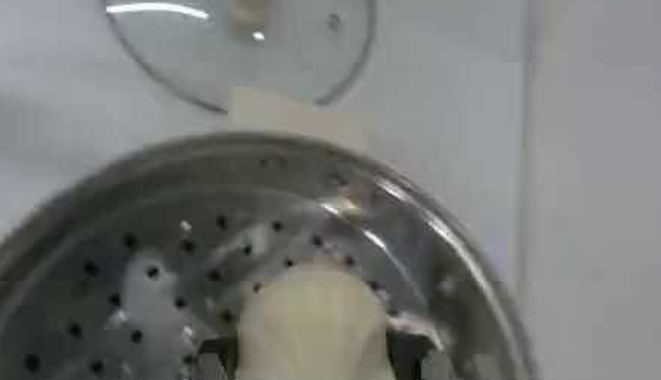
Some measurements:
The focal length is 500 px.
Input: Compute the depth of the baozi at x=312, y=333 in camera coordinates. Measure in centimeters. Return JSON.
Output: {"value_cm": 20.5}
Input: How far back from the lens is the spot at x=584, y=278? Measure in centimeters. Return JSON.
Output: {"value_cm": 49.7}
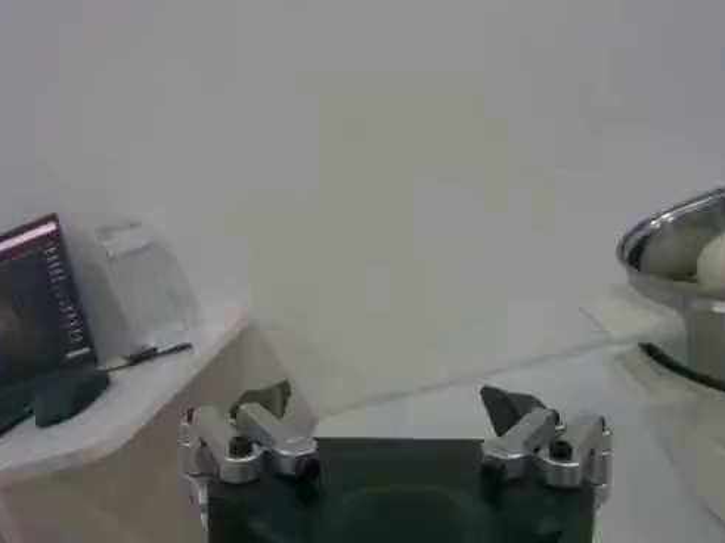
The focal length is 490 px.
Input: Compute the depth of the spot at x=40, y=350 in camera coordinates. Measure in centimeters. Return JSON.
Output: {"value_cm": 82.6}
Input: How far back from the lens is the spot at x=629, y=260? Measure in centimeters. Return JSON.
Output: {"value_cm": 41.0}
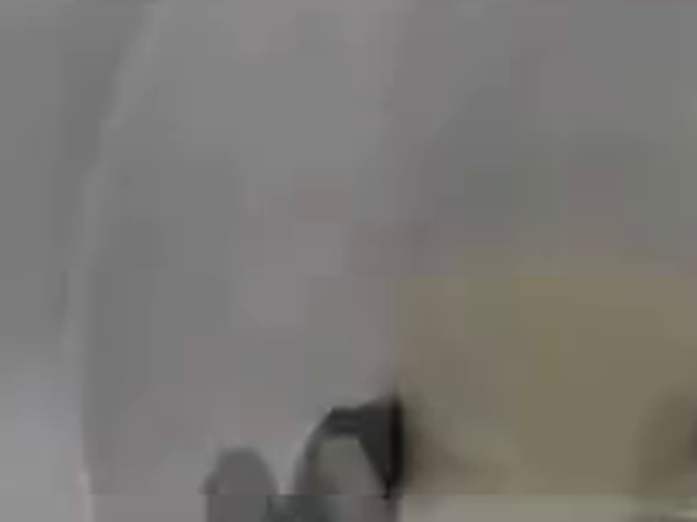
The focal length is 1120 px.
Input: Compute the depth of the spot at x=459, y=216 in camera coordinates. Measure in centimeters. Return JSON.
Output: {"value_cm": 22.9}
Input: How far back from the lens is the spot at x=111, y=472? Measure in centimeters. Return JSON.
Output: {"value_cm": 22.0}
